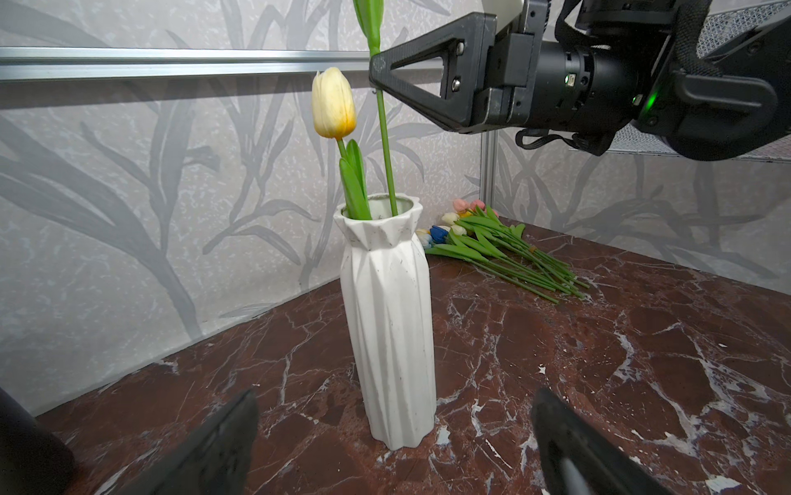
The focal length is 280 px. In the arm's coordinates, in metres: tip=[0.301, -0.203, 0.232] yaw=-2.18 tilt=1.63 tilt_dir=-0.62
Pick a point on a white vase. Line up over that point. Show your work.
White vase: at (385, 287)
Where the gripper would land: below the image
Error right in the image ~ -0.007 m
Error up in the image ~ 0.118 m
Image right, in the arm's axes = (cos(yaw), sin(yaw)) = (cos(-2.18), sin(-2.18)) = (-0.572, -0.820)
Image up, in the arm's axes = (-sin(yaw), cos(yaw)) = (0.820, -0.572)
Move = error right * image right + error up * image up = -0.007 * (-0.572, -0.820) + 0.118 * (0.820, -0.572) = (0.101, -0.062) m
New position = tip + move = (0.301, -0.203) + (0.101, -0.062) = (0.402, -0.265) m
Length of the move = sqrt(0.101**2 + (-0.062)**2) = 0.119 m
Lined up to begin with (within 0.02 m)? 0.119 >= 0.02, so no
